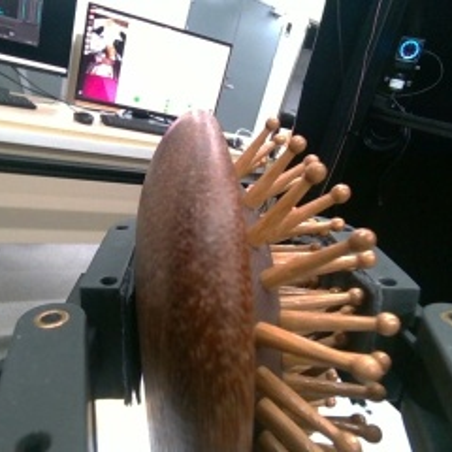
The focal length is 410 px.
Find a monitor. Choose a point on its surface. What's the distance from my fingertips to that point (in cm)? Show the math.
Where the fingertips would meet: at (224, 253), depth ~ 11.4 cm
Monitor: at (151, 70), depth ~ 167.1 cm
Forward = object depth - fingertip depth = 167.1 - 11.4 = 155.7 cm
Right of the fingertips ~ -16.4 cm
Down from the fingertips ~ -64.5 cm
Total distance = sqrt(forward**2 + right**2 + down**2) = sqrt(155.7**2 + (-16.4)**2 + (-64.5)**2) = 169.3 cm
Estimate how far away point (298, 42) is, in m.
4.802
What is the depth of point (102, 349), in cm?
8.2
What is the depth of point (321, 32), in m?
1.253
